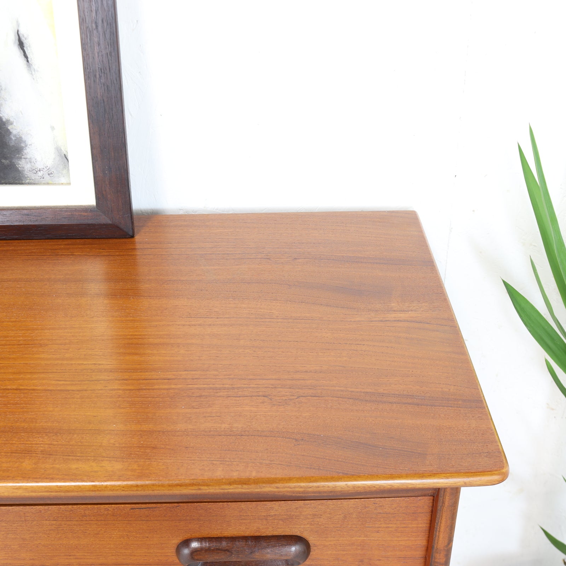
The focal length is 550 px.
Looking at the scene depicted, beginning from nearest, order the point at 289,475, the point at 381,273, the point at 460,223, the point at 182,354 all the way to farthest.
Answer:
the point at 289,475, the point at 182,354, the point at 381,273, the point at 460,223

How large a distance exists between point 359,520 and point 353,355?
0.17m

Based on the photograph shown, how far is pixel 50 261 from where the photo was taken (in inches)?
30.8

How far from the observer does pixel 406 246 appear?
827 millimetres

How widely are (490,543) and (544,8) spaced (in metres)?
1.12

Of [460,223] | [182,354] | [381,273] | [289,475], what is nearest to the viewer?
[289,475]

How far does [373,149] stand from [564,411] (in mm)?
680

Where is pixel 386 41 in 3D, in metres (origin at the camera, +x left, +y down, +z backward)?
(-0.16, -0.37, -0.84)

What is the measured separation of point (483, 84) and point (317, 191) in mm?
311

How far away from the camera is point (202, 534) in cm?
53

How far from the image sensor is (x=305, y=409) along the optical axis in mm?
532

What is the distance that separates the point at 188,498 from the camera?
20.0 inches

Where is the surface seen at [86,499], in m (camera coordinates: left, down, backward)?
(0.18, 0.19, -0.49)

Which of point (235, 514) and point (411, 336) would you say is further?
point (411, 336)

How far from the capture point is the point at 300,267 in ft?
2.53

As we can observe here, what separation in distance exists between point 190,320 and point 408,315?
0.26 meters

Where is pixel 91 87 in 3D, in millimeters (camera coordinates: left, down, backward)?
(263, -268, -758)

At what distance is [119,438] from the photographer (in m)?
0.50

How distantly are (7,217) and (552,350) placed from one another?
85cm

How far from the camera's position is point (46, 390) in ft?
1.82

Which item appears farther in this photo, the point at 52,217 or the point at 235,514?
the point at 52,217

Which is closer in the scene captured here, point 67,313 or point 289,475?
point 289,475

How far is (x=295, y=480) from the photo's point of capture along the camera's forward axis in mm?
462
